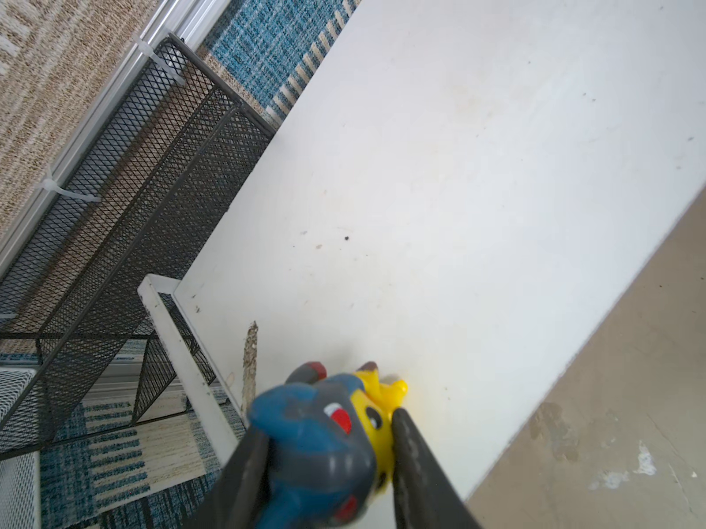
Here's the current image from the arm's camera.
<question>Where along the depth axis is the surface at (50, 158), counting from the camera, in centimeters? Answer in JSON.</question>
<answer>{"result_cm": 25.1}</answer>
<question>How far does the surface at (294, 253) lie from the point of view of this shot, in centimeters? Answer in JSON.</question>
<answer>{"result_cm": 17.0}</answer>
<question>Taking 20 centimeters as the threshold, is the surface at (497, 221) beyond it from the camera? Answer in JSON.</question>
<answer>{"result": false}</answer>
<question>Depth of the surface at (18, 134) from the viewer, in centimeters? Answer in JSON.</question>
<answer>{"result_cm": 22.7}</answer>
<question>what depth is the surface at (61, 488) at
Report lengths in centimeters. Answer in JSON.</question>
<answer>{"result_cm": 31.8}</answer>
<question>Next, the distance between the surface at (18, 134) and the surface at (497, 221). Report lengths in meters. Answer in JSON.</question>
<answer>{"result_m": 0.363}</answer>
